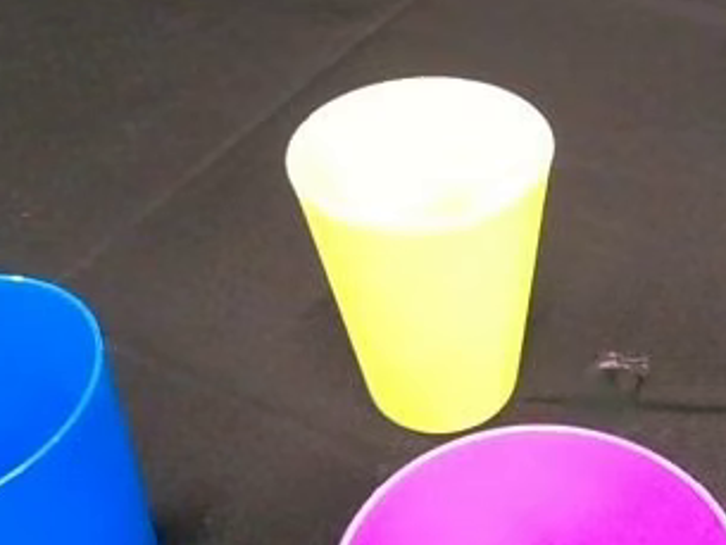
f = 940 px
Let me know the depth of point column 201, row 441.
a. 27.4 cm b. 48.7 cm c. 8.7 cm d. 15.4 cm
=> a.
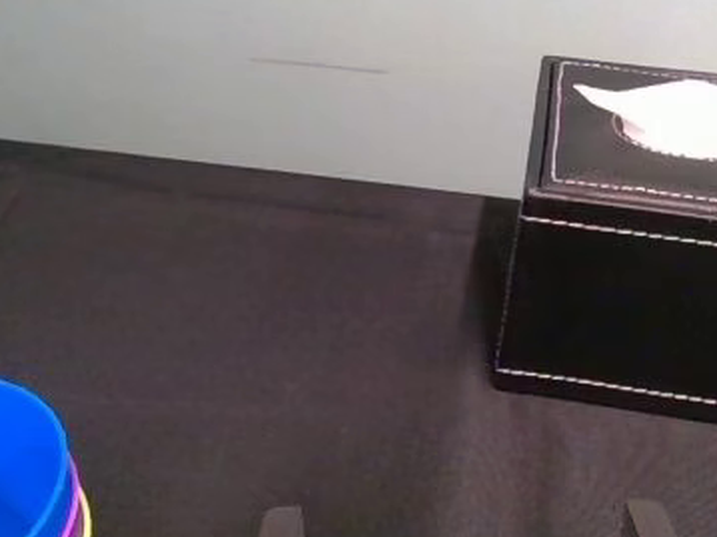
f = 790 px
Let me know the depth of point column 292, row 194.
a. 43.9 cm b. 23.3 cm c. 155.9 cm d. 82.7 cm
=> a.
